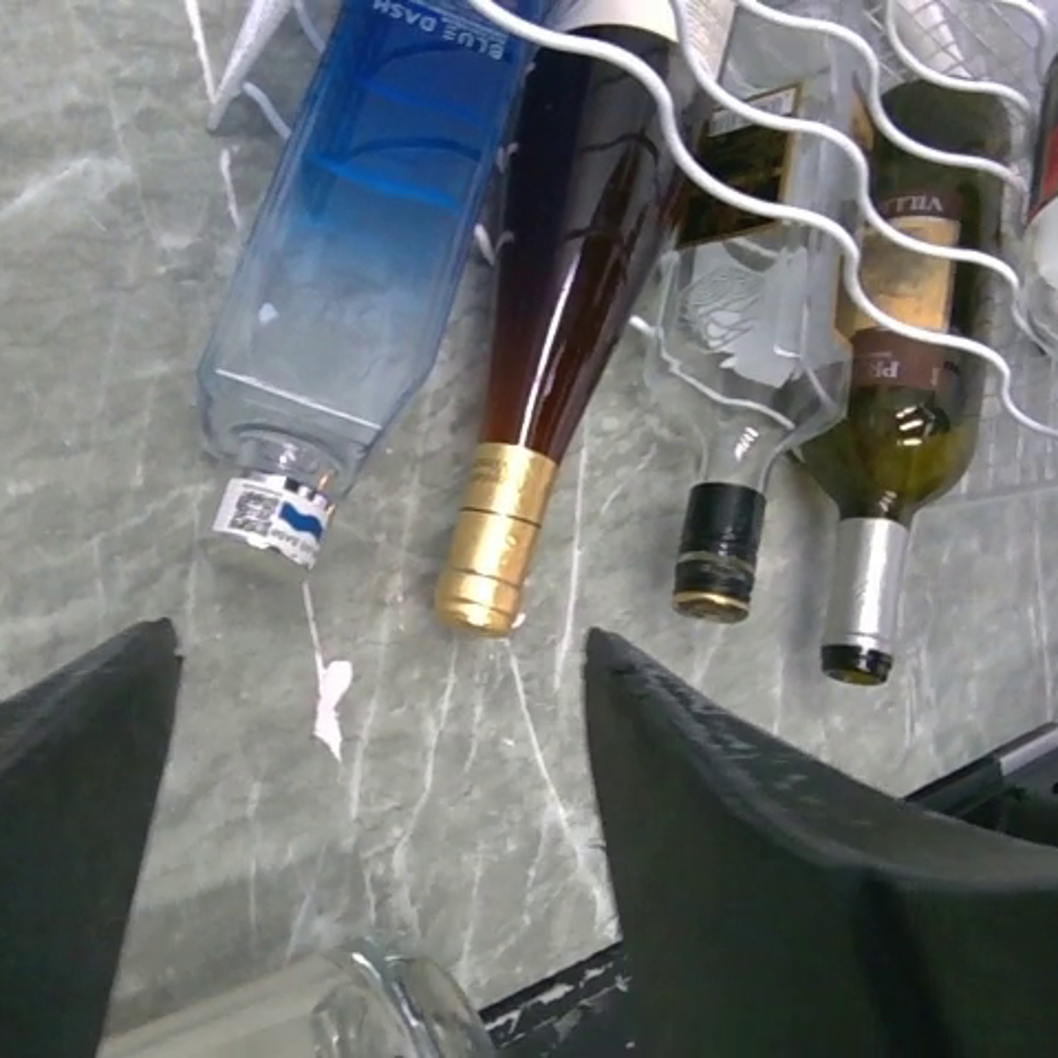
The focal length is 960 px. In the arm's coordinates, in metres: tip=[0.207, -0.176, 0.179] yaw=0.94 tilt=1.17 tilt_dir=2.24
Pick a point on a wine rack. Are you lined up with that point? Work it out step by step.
Wine rack: pixel (955, 60)
Spot straight below the gripper: (109, 684)
Error right in the picture ≈ 0.296 m
Error up in the picture ≈ 0.263 m
Picture right, in the arm's axes = (cos(yaw), sin(yaw)) = (cos(0.94), sin(0.94)) = (0.590, 0.808)
Picture up, in the arm's axes = (-sin(yaw), cos(yaw)) = (-0.808, 0.590)
Move = error right * picture right + error up * picture up = 0.296 * (0.590, 0.808) + 0.263 * (-0.808, 0.590) = (-0.038, 0.394) m
Target = tip + move = (0.207, -0.176) + (-0.038, 0.394) = (0.169, 0.218) m
Distance to move = sqrt((-0.038)^2 + 0.394^2) = 0.396 m
Lined up (within 0.02 m)? 0.396 >= 0.02, so no
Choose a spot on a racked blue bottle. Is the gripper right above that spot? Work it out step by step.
Racked blue bottle: pixel (347, 276)
Spot straight below the gripper: (109, 684)
Error right in the picture ≈ 0.037 m
Error up in the picture ≈ 0.112 m
Picture right, in the arm's axes = (cos(yaw), sin(yaw)) = (cos(0.94), sin(0.94)) = (0.590, 0.808)
Picture up, in the arm's axes = (-sin(yaw), cos(yaw)) = (-0.808, 0.590)
Move = error right * picture right + error up * picture up = 0.037 * (0.590, 0.808) + 0.112 * (-0.808, 0.590) = (-0.069, 0.096) m
Target = tip + move = (0.207, -0.176) + (-0.069, 0.096) = (0.138, -0.080) m
Distance to move = sqrt((-0.069)^2 + 0.096^2) = 0.118 m
Lined up (within 0.02 m)? 0.118 >= 0.02, so no
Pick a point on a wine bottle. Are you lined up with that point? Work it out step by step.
Wine bottle: pixel (884, 461)
Spot straight below the gripper: (109, 684)
Error right in the picture ≈ 0.306 m
Error up in the picture ≈ 0.103 m
Picture right, in the arm's axes = (cos(yaw), sin(yaw)) = (cos(0.94), sin(0.94)) = (0.590, 0.808)
Picture up, in the arm's axes = (-sin(yaw), cos(yaw)) = (-0.808, 0.590)
Move = error right * picture right + error up * picture up = 0.306 * (0.590, 0.808) + 0.103 * (-0.808, 0.590) = (0.097, 0.308) m
Target = tip + move = (0.207, -0.176) + (0.097, 0.308) = (0.304, 0.132) m
Distance to move = sqrt(0.097^2 + 0.308^2) = 0.323 m
Lined up (within 0.02 m)? 0.323 >= 0.02, so no
